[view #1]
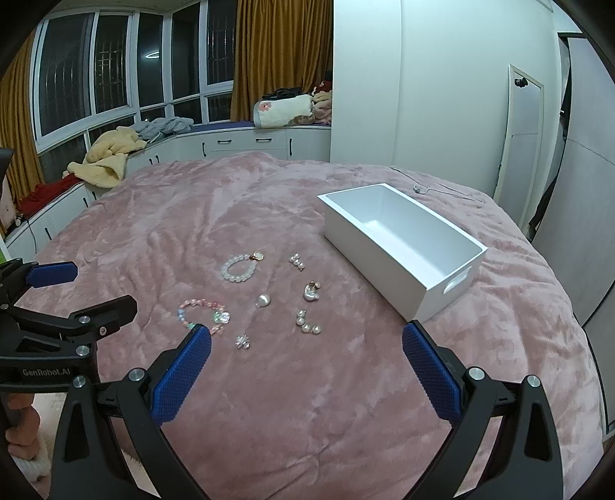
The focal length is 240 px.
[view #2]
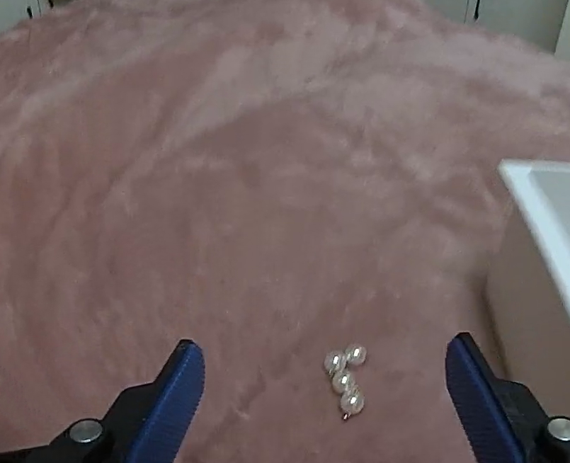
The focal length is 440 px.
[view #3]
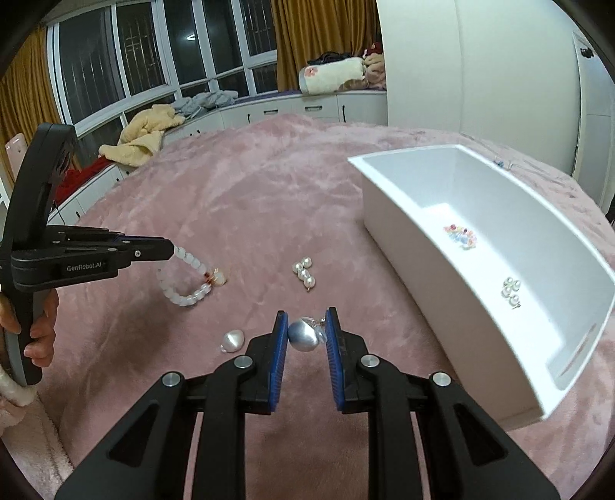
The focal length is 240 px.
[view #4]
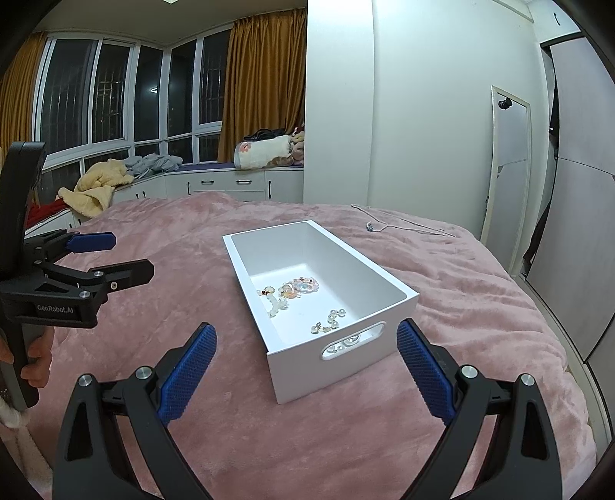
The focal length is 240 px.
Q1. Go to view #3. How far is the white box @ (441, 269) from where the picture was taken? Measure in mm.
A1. 145

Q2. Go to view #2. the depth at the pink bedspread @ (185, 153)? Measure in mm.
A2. 331

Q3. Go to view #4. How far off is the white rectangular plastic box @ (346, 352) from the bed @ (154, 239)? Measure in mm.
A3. 558

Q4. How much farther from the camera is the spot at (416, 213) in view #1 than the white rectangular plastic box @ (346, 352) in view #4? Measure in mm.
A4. 212

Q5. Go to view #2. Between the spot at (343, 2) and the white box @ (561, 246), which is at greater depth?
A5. spot at (343, 2)

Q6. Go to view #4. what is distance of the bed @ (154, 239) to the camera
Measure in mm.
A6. 534

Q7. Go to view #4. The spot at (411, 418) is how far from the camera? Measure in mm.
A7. 196

